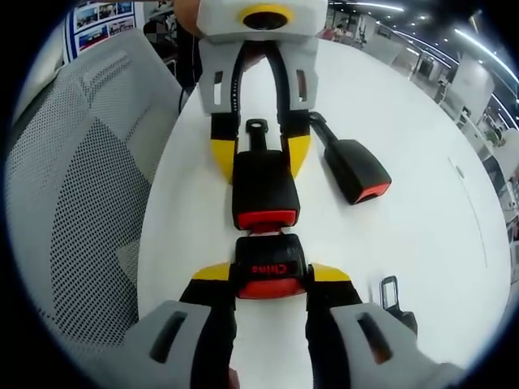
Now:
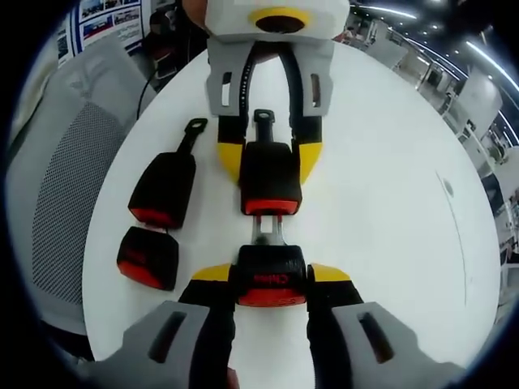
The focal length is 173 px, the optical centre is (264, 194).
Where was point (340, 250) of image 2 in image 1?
[406, 227]
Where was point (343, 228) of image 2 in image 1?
[404, 210]
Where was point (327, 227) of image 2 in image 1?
[395, 210]
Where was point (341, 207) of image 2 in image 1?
[399, 194]
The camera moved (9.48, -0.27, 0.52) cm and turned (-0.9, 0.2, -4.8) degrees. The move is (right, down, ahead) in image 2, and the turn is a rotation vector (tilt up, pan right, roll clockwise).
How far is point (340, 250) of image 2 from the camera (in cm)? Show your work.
Match in image 1: (406, 227)
Lens distortion: too large to triangulate
Depth ≈ 14.8 cm
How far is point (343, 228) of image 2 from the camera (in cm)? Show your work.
Match in image 1: (404, 210)
Lens distortion: too large to triangulate
Depth ≈ 16.1 cm
